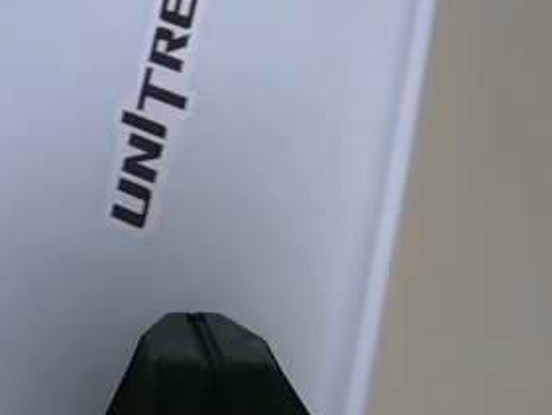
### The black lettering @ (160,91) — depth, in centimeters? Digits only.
16.0

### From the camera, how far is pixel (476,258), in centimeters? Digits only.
16.0

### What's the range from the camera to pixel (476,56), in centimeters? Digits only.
17.6

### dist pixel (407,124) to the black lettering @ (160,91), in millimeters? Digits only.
51

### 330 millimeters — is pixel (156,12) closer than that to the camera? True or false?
True

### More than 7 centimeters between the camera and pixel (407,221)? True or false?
True

